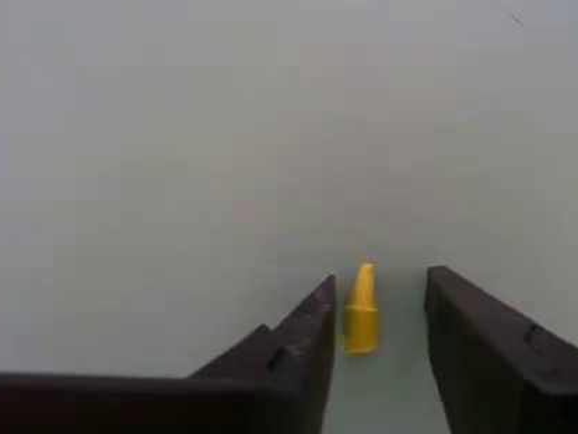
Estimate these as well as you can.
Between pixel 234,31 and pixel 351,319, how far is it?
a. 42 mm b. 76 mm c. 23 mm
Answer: b
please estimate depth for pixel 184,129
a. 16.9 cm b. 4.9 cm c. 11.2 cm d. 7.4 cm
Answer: c
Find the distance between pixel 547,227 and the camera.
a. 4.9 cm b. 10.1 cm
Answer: b
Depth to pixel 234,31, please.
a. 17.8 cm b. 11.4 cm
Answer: b
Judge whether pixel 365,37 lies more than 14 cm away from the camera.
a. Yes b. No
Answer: b
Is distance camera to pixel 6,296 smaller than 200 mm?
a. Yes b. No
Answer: a
